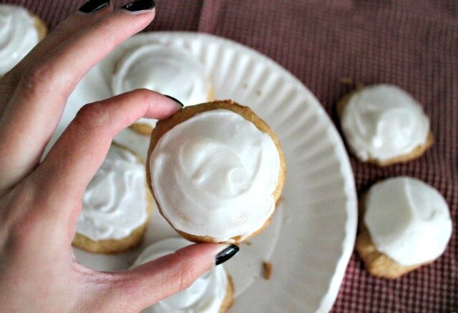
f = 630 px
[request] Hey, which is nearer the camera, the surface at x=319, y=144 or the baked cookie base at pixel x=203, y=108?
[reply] the baked cookie base at pixel x=203, y=108
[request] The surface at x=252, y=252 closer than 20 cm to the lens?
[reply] no
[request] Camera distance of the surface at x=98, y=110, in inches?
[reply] about 8.8 in
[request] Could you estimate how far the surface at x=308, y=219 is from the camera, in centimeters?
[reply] about 32.2 cm
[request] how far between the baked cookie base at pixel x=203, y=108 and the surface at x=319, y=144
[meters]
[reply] about 0.099 m
